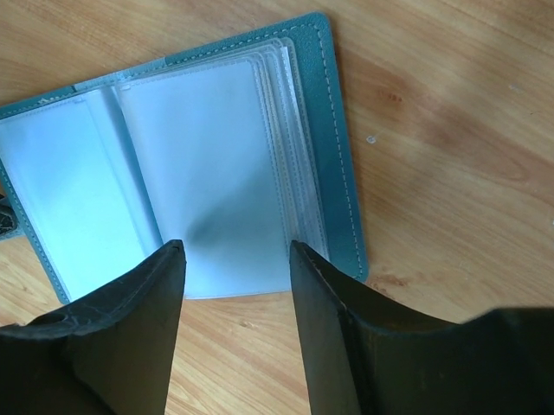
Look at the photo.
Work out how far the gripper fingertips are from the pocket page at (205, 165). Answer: 35 millimetres
